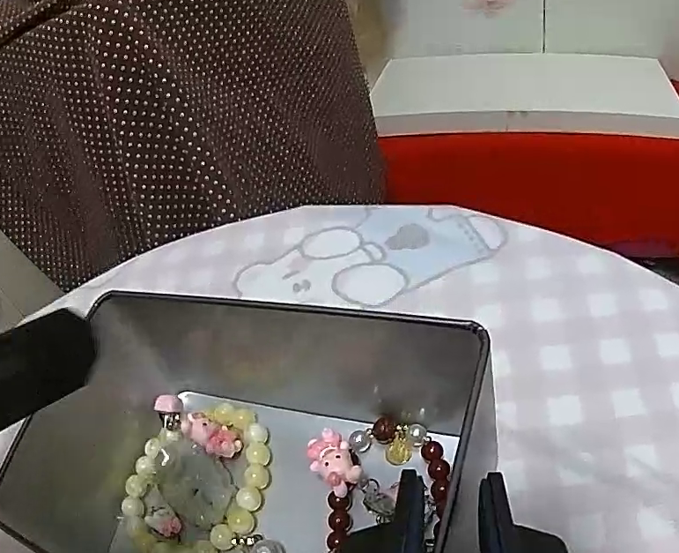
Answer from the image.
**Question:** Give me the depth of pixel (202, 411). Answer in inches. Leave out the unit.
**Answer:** 8.6

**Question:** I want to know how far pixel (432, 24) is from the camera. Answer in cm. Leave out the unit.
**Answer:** 114.9

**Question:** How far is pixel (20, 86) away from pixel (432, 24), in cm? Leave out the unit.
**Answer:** 89.4

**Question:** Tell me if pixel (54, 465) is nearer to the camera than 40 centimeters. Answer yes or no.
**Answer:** yes

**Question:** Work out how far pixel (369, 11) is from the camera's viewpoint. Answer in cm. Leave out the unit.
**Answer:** 111.9

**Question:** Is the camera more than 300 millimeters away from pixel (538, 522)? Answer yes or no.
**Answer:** no

